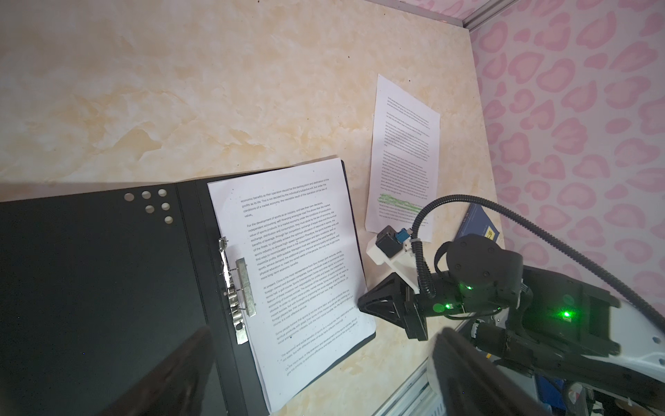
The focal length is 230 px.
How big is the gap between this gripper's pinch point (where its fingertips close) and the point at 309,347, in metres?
0.300

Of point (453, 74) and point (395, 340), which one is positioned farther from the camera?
point (453, 74)

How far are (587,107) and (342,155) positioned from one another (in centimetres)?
65.8

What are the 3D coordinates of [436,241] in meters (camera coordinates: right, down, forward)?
(0.260, 0.074, 0.541)

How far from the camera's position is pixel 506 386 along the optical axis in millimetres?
63

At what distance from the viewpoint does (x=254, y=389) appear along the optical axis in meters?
0.309

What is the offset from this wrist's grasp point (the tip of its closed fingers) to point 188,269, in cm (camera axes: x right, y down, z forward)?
(-16.1, 1.8, 18.3)

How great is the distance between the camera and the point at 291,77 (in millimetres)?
365

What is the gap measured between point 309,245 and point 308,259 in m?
0.020

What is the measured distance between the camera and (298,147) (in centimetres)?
36.5

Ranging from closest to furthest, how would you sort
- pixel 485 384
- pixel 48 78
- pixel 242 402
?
pixel 485 384 < pixel 48 78 < pixel 242 402

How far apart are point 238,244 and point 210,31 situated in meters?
0.266

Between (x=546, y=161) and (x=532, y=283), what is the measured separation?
57.3 cm

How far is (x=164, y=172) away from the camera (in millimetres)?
271

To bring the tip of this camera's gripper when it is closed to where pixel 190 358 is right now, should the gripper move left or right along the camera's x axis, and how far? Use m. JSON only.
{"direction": "left", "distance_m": 0.044}

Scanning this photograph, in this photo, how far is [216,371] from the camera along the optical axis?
28.7 cm

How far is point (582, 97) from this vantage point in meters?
0.578

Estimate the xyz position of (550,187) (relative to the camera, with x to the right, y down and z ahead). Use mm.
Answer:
(645, -55, 662)

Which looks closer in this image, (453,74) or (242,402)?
(242,402)

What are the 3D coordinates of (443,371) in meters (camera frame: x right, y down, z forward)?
(0.045, 0.058, 0.088)

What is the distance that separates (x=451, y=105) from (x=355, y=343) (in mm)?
584

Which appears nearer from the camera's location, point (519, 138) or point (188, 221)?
point (188, 221)

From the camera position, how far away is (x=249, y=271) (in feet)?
1.031

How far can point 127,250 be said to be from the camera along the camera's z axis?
0.816ft

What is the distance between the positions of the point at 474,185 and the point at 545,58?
352mm

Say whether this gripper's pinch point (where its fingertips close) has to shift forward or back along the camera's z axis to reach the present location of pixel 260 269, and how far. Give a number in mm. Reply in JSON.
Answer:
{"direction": "forward", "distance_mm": 228}

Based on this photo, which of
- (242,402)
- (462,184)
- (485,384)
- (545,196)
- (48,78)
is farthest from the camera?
(545,196)
